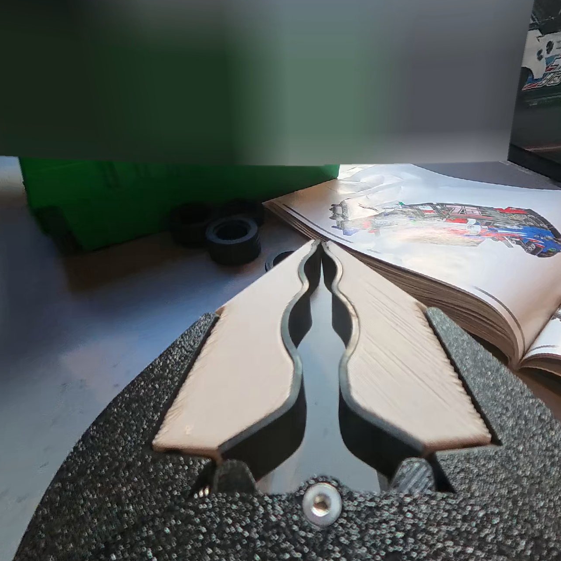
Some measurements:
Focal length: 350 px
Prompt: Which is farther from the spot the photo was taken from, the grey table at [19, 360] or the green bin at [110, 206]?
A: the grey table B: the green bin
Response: B

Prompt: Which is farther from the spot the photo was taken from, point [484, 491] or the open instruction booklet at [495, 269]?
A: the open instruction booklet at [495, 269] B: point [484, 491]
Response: A

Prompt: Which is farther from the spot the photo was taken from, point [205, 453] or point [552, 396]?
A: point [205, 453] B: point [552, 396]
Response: B

